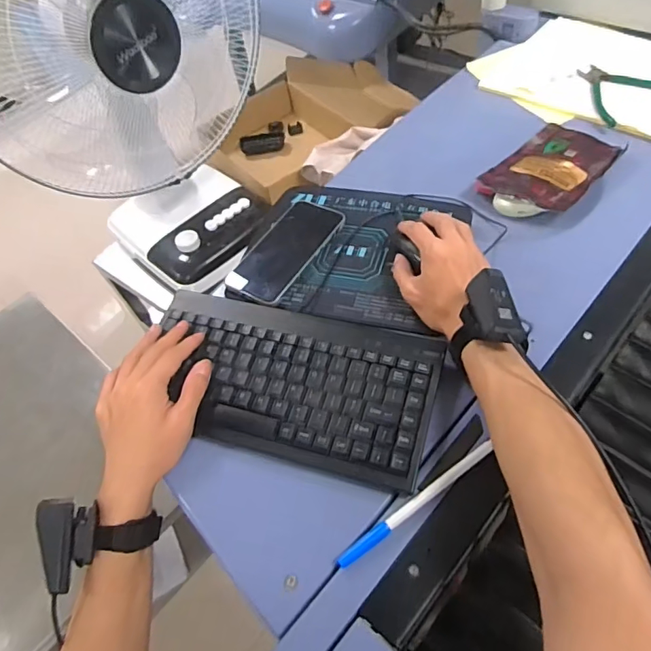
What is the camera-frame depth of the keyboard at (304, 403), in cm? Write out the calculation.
Edges: (162, 328), (439, 379)
Real span parallel to the image plane ≈ 27.0 cm
Span in the image = sqrt((439 - 162)^2 + (379 - 328)^2) = 282 px
Focal length ≈ 490 px
Distance from the camera = focal length * real span / span in the image = 490 * 27.0 / 282 = 46.9 cm
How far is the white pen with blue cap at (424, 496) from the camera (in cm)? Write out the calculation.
Edges: (337, 566), (491, 442)
Real span parallel to the image plane ≈ 16.2 cm
Span in the image = sqrt((491 - 337)^2 + (566 - 442)^2) = 198 px
Distance from the camera = focal length * real span / span in the image = 490 * 16.2 / 198 = 40.1 cm
